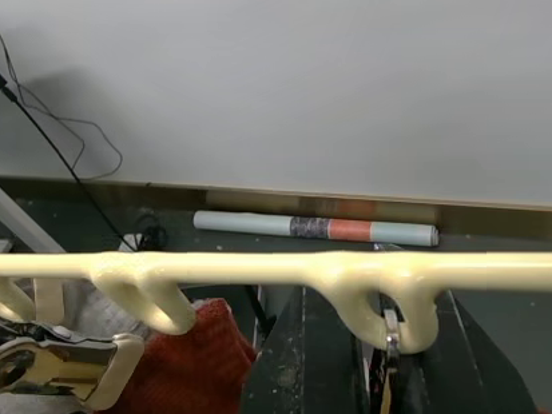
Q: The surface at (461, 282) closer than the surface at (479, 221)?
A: Yes
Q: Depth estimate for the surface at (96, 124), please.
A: 120.3 cm
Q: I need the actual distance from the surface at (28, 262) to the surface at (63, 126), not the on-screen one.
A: 127.0 cm
